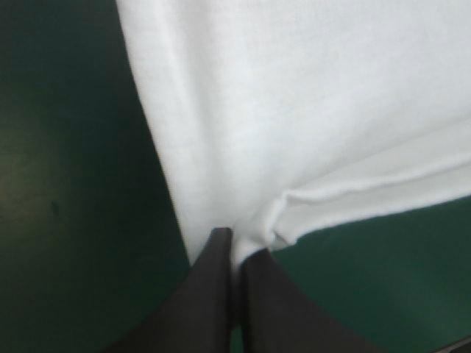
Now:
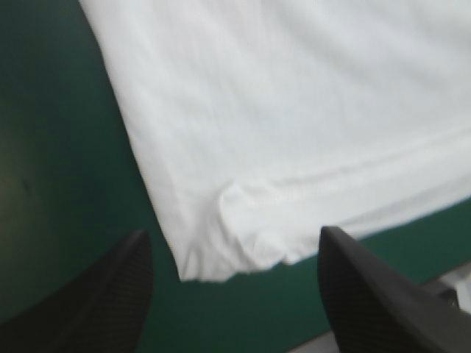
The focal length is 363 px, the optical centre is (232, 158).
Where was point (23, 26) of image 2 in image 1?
[56, 12]
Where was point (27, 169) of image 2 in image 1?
[55, 183]
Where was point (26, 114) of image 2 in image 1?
[55, 118]
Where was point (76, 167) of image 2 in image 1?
[112, 182]
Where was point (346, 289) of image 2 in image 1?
on the gripper
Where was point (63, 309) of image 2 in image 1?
on the gripper
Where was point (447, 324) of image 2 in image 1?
on the gripper
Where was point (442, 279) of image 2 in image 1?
out of view
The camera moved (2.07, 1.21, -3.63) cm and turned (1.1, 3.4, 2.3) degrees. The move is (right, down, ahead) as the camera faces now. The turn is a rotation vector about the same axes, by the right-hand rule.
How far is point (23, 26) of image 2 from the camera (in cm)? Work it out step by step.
In image 1: (56, 12)
Lens distortion: small
Without the rotation = (56, 12) rotated by (-1.1, -3.4, -2.3) degrees = (24, 23)
Shift in y = 23 - 26 = -3 px, too small to triangulate
Depth by eye ~ 18.1 cm
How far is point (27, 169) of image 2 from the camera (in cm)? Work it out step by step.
In image 1: (55, 183)
Lens distortion: small
Without the rotation = (55, 183) rotated by (-1.1, -3.4, -2.3) degrees = (29, 199)
Shift in y = 199 - 169 = 30 px
Pixels from centre = 199 - 158 = 41 px
Depth = (focal length * move down - pixels from centre * move ahead) / shift = (363 * 1.21 - 41 * (-3.63)) / 30 = (439.23 - (-148.83)) / 30 = 588.06 / 30 = 19.6 cm
